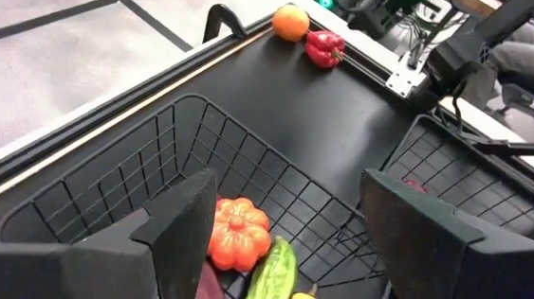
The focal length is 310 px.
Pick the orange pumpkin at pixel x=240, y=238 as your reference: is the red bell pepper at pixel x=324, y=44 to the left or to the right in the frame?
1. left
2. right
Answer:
2. right
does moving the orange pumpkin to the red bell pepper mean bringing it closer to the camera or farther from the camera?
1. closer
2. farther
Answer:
2. farther
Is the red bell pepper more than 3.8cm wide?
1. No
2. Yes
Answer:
2. Yes
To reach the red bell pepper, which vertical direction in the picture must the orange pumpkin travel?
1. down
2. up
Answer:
2. up
